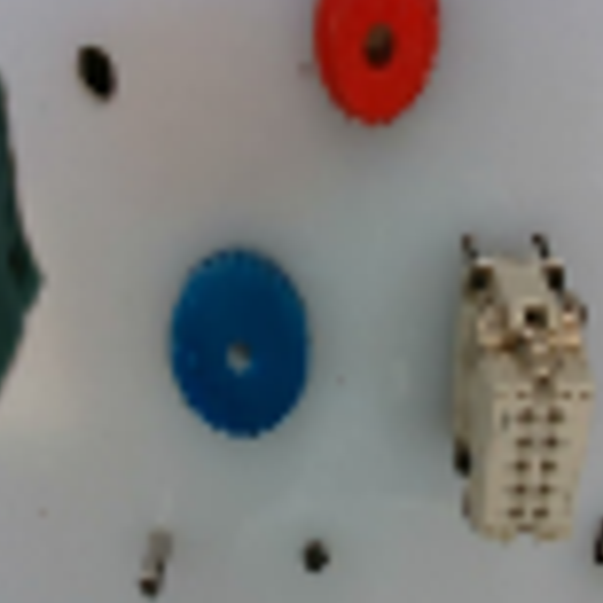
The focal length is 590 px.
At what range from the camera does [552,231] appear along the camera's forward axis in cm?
29.9

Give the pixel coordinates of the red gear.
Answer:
[371, 43]

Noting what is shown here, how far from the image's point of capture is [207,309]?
11.68 inches

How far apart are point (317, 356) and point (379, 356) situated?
0.033 meters

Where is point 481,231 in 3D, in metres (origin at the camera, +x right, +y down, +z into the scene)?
(0.093, -0.037, 0.298)

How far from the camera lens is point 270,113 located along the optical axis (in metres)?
0.272

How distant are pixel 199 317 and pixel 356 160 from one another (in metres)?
0.110

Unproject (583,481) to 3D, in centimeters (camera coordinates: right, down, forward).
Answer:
(17.8, 11.3, 34.2)

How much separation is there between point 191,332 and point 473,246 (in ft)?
0.497

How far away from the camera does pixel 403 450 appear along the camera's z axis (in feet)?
1.089

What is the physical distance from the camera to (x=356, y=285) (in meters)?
0.301

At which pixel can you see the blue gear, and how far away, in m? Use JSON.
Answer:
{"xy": [238, 340], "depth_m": 0.301}

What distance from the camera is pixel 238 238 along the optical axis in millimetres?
294

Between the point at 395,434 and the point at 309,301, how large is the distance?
0.307ft

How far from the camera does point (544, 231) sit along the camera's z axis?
0.983 ft

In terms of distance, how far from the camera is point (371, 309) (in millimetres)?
305
